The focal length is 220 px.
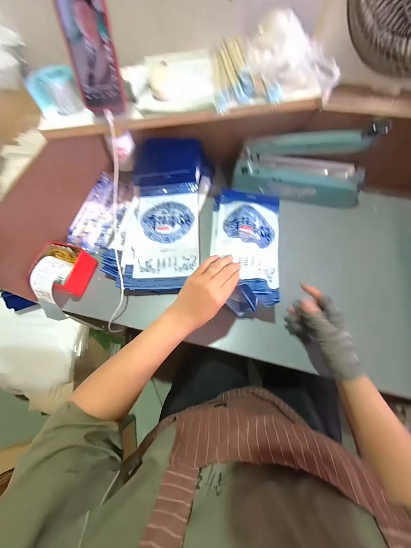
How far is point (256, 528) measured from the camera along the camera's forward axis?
0.171 m

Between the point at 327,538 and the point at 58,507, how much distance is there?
22.2 centimetres

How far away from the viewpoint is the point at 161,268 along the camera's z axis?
19.65 inches

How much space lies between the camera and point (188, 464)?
0.710 feet

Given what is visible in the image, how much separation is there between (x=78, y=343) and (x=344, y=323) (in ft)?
2.318

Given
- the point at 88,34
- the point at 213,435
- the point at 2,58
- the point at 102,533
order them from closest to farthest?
the point at 102,533 < the point at 213,435 < the point at 88,34 < the point at 2,58

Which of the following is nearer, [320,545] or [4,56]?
[320,545]

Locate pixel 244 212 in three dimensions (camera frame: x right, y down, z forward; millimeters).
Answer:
(88, -139, 499)

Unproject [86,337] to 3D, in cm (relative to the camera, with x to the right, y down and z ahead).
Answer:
(-38.0, 20.2, 69.5)

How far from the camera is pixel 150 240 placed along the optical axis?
0.515 m

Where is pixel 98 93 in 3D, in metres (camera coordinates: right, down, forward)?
(-0.197, -0.331, 0.406)

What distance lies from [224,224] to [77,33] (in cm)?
40.0

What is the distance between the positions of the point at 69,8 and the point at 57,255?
1.375ft

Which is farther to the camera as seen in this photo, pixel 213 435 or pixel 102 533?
pixel 213 435

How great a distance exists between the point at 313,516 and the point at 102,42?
67.0 cm

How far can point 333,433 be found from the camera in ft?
1.533

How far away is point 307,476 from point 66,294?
50.4 cm

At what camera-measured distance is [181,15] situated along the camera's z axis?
0.807 m

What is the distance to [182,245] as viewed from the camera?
506 millimetres

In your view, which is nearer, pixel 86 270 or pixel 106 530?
pixel 106 530

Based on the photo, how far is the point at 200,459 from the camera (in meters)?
0.223

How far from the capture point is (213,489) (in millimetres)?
205

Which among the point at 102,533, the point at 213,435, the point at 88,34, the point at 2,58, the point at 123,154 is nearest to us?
the point at 102,533
